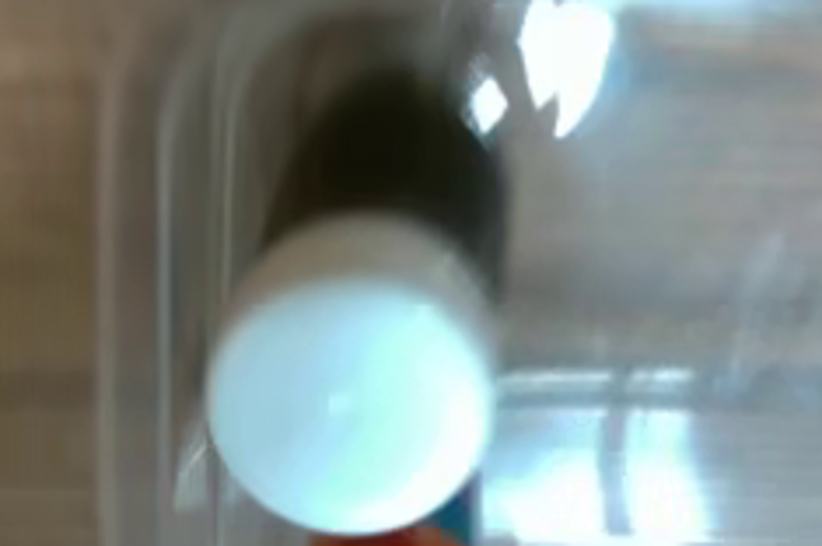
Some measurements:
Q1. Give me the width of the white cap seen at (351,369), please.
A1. 1.1 in

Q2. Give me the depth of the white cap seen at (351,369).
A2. 4.4 in

